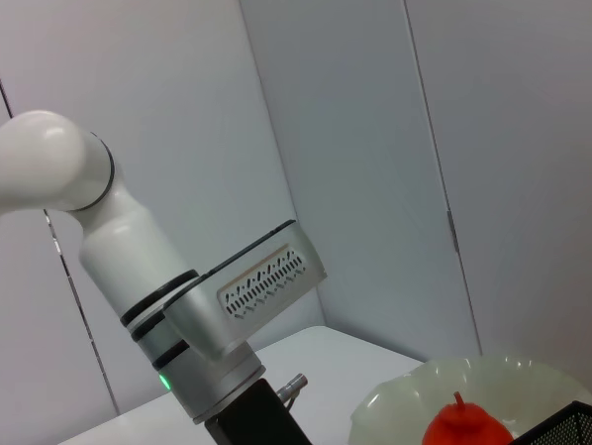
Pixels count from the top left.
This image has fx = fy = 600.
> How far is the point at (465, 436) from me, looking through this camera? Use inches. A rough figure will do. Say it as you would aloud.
Twenty inches.
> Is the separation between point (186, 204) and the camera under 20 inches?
No.
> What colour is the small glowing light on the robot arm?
Bright green
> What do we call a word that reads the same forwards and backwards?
It is called a palindrome.
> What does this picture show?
A white robot arm reaches down beside a pale, wavy-edged bowl holding a red fruit-like object, with plain panelled walls behind.
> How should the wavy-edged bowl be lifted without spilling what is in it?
Gently, keeping it level
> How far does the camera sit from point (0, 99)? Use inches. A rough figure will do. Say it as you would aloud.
Thirty-one inches.
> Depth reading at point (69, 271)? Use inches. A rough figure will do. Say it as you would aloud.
Thirty-four inches.
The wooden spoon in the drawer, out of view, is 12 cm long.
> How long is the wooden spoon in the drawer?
12 cm
